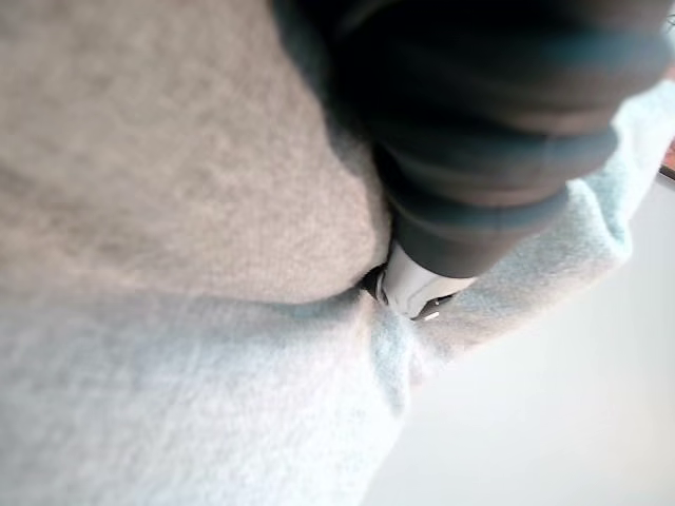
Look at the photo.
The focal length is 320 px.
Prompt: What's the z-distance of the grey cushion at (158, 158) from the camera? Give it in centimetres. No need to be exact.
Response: Close to 5 centimetres.

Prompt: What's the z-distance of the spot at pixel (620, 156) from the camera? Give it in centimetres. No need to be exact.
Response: Close to 10 centimetres.

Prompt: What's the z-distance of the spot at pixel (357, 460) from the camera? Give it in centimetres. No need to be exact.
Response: Close to 10 centimetres.

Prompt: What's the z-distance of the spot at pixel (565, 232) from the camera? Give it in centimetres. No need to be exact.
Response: Close to 9 centimetres.

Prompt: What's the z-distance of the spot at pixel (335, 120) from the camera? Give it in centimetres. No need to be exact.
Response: Close to 6 centimetres.

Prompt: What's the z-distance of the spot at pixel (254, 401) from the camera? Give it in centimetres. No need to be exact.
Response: Close to 7 centimetres.

